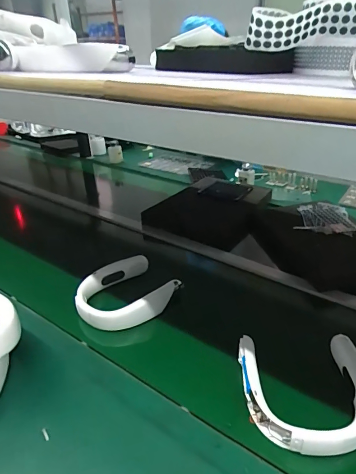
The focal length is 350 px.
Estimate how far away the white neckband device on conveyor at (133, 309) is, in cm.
75.8
